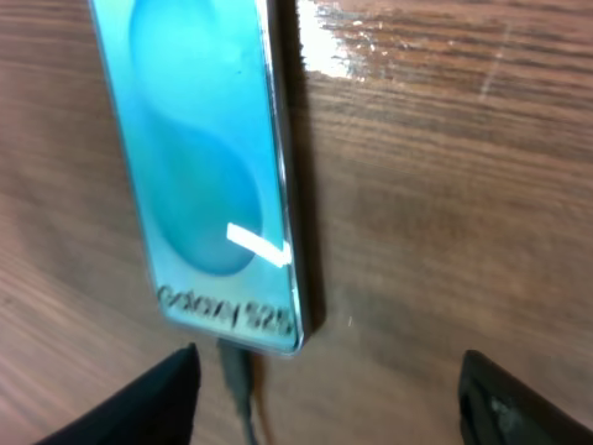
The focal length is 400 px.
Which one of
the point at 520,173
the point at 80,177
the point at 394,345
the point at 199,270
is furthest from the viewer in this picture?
the point at 80,177

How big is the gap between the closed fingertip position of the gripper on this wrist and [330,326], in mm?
40

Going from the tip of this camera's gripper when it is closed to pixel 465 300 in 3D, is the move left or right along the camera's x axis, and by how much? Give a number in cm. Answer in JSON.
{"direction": "right", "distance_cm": 3.9}

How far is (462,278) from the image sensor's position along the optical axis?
0.349 feet

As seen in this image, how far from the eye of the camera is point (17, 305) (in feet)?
0.813

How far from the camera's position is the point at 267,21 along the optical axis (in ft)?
0.344

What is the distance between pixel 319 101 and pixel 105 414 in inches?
3.46

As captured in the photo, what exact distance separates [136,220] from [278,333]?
0.256ft

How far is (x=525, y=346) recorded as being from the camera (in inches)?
4.05

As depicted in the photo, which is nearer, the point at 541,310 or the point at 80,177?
the point at 541,310

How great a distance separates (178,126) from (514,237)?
10.4 centimetres

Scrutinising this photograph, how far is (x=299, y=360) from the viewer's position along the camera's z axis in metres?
0.146

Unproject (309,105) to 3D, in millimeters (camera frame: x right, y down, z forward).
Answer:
(4, -33, 115)

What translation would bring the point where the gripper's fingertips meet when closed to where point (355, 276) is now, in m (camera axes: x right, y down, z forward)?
(0.011, -0.018, 0.029)

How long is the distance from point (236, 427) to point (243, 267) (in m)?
0.087

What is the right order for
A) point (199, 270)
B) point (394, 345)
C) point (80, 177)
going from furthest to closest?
point (80, 177) → point (199, 270) → point (394, 345)

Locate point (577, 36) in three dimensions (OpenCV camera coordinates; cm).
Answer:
(5.9, -3.9, 7.9)

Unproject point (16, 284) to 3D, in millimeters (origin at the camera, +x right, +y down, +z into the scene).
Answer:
(-158, 36, 240)

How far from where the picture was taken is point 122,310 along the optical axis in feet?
0.638

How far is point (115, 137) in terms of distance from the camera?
0.161 meters

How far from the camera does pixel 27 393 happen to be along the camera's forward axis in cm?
28.2

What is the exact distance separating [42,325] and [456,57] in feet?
0.837

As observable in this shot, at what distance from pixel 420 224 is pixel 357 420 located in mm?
79

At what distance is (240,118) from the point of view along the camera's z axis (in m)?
0.117

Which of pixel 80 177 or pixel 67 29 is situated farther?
pixel 80 177

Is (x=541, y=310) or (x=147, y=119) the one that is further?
(x=147, y=119)

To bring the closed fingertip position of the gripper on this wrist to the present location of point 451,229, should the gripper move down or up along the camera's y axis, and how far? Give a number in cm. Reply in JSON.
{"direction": "up", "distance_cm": 3.3}
